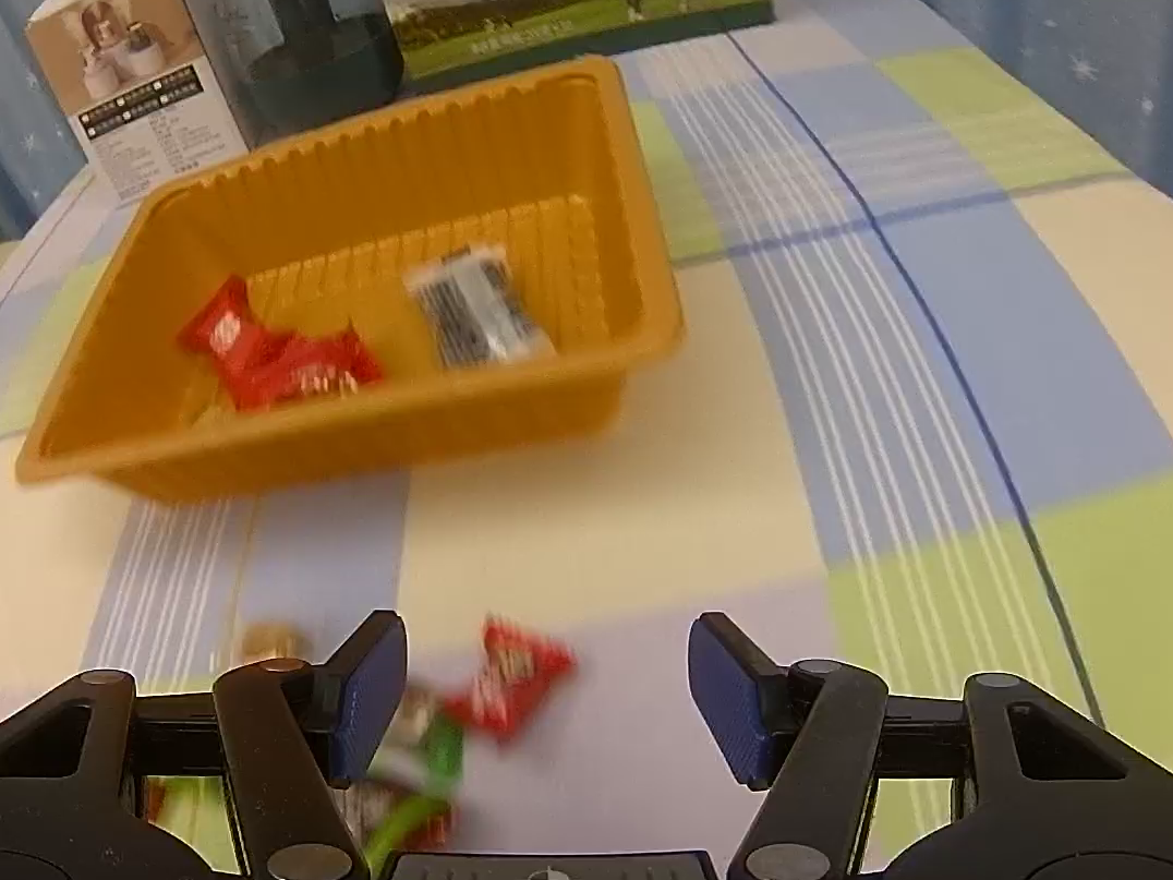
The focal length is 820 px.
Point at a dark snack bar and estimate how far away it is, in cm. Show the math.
Pixel: (478, 312)
Endpoints: (434, 335), (515, 296)
Apparent span = √((515 − 434)² + (335 − 296)²) = 90 px
Physical span ≈ 3.9 cm
Distance = focal length × physical span ÷ apparent span = 820 × 3.9 ÷ 90 = 35.5 cm
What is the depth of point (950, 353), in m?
0.300
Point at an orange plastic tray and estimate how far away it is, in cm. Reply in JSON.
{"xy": [374, 159], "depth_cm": 40.7}
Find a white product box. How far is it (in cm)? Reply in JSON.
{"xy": [134, 83], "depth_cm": 53.5}
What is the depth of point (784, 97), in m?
0.459
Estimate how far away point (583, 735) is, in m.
0.238
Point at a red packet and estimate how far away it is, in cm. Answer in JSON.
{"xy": [510, 677], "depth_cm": 23.9}
